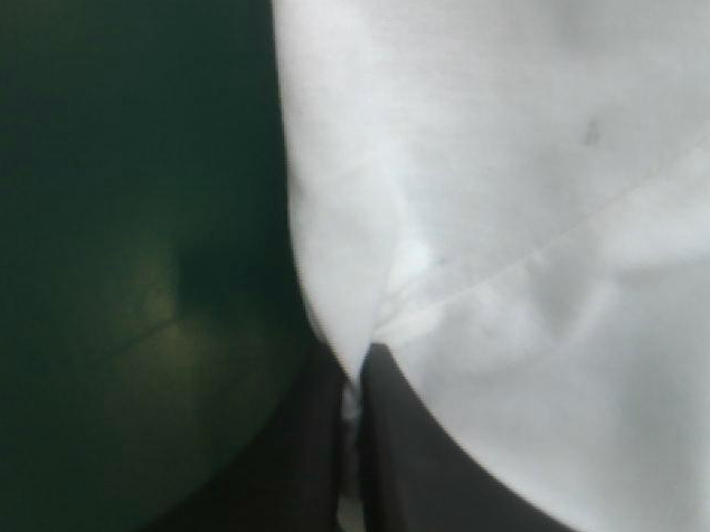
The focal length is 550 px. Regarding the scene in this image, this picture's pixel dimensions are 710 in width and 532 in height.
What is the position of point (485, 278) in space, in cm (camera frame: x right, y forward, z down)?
(3.7, 15.8, 0.4)

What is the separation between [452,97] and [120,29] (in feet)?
0.28

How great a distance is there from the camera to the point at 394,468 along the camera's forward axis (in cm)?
7.4

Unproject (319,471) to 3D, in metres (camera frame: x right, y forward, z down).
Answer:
(-0.005, 0.073, 0.026)

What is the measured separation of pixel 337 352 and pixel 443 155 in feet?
0.22

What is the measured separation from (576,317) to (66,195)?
0.472ft

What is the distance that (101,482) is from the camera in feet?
0.55

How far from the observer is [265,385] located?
0.16 metres

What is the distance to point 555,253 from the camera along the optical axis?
157mm

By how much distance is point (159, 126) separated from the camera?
0.466 ft

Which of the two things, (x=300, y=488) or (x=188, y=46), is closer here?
(x=300, y=488)

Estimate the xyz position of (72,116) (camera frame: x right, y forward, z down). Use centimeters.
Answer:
(-7.3, 14.2, -3.9)

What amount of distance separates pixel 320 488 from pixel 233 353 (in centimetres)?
9.3

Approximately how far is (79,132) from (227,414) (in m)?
0.09

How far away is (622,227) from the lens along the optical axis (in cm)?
15.6

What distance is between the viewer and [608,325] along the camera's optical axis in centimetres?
16.1

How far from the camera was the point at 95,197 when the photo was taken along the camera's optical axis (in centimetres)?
14.7

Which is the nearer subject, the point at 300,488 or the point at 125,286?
the point at 300,488

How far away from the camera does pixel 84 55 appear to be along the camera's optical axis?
0.451ft

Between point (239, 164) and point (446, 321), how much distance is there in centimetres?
7.1
